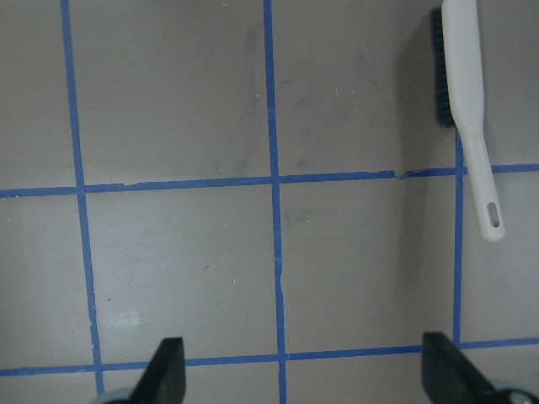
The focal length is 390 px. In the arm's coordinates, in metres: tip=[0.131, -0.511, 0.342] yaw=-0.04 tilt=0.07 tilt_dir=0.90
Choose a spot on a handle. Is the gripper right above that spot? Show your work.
Handle: pixel (480, 170)
Spot straight below the gripper: (272, 234)
Gap right in the image ≈ 0.228 m
Gap up in the image ≈ 0.075 m
Image right, in the arm's axes = (cos(yaw), sin(yaw)) = (cos(-0.04), sin(-0.04)) = (0.999, -0.040)
Image up, in the arm's axes = (-sin(yaw), cos(yaw)) = (0.040, 0.999)
Move = gap right × image right + gap up × image up = 0.228 × (0.999, -0.040) + 0.075 × (0.040, 0.999) = (0.231, 0.066) m
New position = tip + move = (0.131, -0.511) + (0.231, 0.066) = (0.362, -0.445) m
Length of the move = √(0.231² + 0.066²) = 0.240 m
Lined up (within 0.02 m)? 0.240 ≥ 0.02, so no
